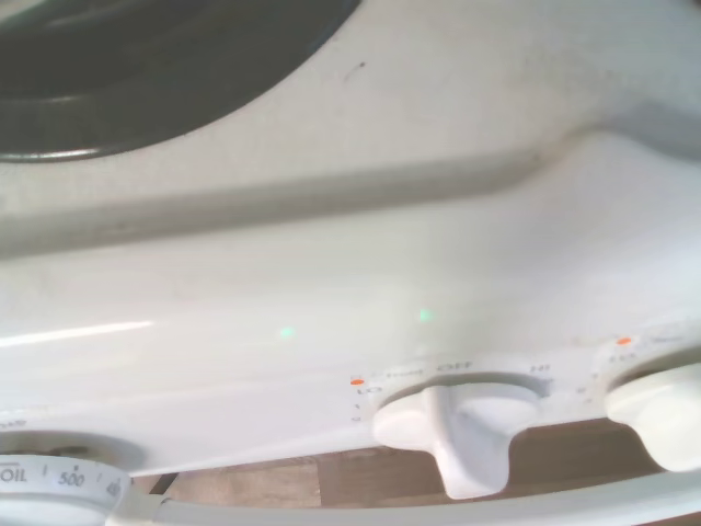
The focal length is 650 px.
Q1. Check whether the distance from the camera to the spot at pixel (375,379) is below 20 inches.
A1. yes

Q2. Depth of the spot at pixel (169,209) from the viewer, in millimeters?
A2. 154 millimeters

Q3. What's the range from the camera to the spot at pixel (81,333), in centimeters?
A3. 14.5 centimeters

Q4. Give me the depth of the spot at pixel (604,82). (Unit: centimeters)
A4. 15.5 centimeters

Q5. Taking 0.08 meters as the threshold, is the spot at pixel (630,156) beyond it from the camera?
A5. yes

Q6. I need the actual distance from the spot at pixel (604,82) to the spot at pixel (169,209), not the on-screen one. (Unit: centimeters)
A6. 10.6 centimeters

